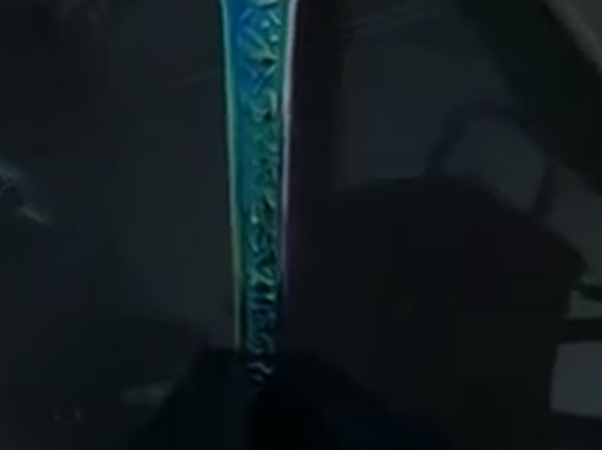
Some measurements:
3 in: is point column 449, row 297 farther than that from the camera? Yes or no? yes
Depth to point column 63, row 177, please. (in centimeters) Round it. 15 cm
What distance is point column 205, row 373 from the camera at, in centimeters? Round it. 10 cm
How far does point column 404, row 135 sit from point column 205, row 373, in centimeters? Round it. 6 cm
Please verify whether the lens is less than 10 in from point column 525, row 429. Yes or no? yes
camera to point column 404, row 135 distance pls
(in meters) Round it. 0.14 m
